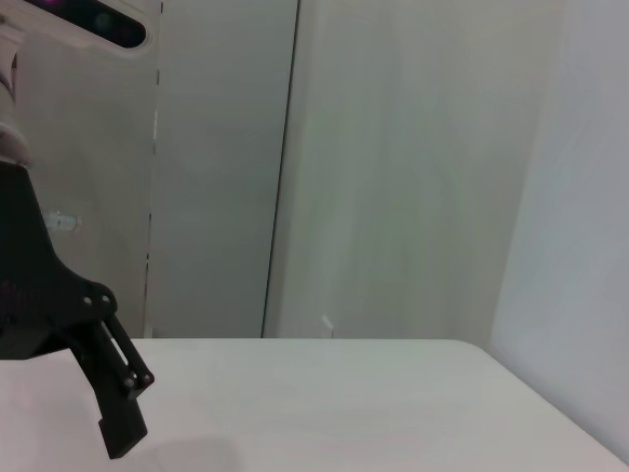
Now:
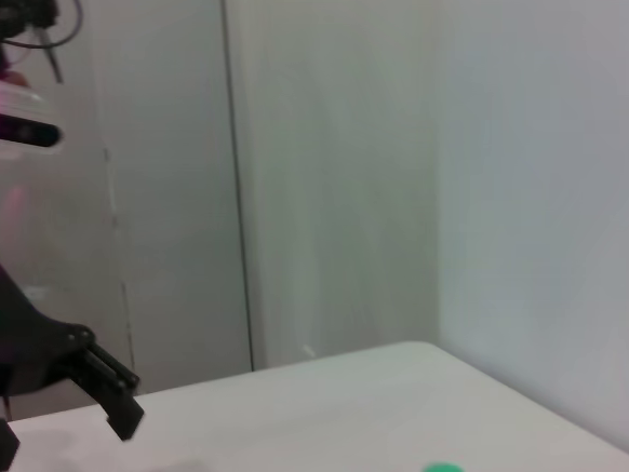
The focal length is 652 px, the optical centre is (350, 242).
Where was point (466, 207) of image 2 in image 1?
[556, 205]
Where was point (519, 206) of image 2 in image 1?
[627, 216]
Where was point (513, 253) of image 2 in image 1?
[606, 268]
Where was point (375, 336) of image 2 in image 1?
[407, 323]
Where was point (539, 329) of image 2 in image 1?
[620, 361]
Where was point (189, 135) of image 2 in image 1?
[247, 71]
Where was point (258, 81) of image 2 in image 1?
[332, 27]
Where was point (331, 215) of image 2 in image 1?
[384, 185]
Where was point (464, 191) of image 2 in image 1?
[557, 186]
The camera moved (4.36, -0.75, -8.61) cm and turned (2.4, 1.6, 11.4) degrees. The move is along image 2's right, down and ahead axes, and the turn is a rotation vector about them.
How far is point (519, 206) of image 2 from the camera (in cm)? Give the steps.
In image 1: (627, 216)
Lens distortion: small
With the camera's turn undone = (627, 216) rotated by (-2.4, -1.6, -11.4) degrees = (597, 192)
Disparity in x = 597 − 519 = 78 px
Pixels from centre = 597 − 350 = 247 px
Depth = (focal length × move right − pixels from centre × move ahead) / disparity = (652 × 4.36 − 247 × (-8.61)) / 78 = (2842.72 − (-2126.67)) / 78 = 4969.39 / 78 = 63.7 cm
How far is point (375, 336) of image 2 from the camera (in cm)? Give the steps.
In image 1: (407, 323)
Lens distortion: small
With the camera's turn undone = (407, 323) rotated by (-2.4, -1.6, -11.4) degrees = (407, 339)
Disparity in x = 407 − 375 = 32 px
Pixels from centre = 407 − 350 = 57 px
Depth = (focal length × move right − pixels from centre × move ahead) / disparity = (652 × 4.36 − 57 × (-8.61)) / 32 = (2842.72 − (-490.77)) / 32 = 3333.49 / 32 = 104.2 cm
